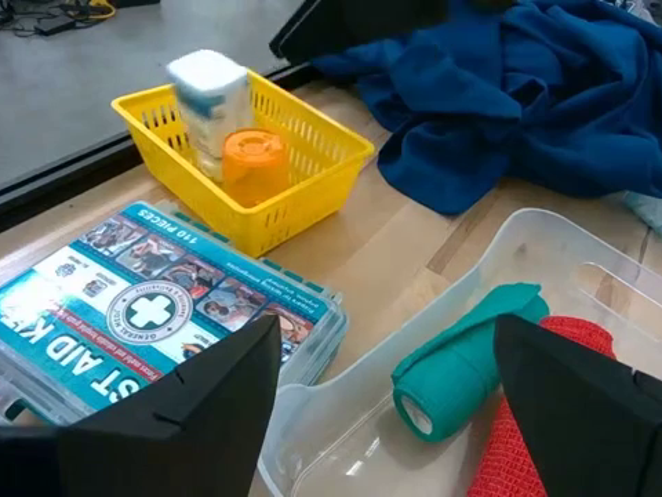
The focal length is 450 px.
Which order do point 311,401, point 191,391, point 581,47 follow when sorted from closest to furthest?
point 191,391 < point 311,401 < point 581,47

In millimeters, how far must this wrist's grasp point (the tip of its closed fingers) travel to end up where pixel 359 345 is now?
152

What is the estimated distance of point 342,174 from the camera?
0.966 ft

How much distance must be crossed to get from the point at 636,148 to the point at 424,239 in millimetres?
178

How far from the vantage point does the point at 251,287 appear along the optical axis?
0.216m

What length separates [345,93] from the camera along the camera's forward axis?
1.541 feet

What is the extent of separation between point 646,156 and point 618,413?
33.9 cm

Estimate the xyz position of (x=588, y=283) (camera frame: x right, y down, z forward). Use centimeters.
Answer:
(18.2, 2.5, 30.7)

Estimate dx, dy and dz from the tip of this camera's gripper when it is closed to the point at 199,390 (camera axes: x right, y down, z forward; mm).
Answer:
(-35, 1, -41)

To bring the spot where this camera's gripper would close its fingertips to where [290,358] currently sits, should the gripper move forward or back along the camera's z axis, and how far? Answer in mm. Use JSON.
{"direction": "forward", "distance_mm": 81}

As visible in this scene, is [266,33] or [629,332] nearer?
[629,332]

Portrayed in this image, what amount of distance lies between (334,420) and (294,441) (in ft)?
0.080

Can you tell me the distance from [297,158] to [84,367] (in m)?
0.226

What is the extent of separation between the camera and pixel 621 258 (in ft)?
1.023

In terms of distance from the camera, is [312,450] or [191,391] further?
[312,450]

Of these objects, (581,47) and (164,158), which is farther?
(581,47)

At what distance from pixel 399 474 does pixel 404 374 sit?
47 mm

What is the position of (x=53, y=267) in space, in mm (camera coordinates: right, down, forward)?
(-130, 9, 214)

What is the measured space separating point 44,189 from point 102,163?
0.042m

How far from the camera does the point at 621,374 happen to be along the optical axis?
70 mm

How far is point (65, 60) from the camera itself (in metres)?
2.183

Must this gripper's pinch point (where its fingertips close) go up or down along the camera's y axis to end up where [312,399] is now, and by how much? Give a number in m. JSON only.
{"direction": "down", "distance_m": 0.048}

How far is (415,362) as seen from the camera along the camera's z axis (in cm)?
21.0

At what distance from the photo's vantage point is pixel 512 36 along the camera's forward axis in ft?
1.324

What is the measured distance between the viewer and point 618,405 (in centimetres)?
6.2

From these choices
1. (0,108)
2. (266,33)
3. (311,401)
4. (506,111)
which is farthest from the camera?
(266,33)

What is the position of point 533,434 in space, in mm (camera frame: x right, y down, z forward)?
(40, 37, 86)
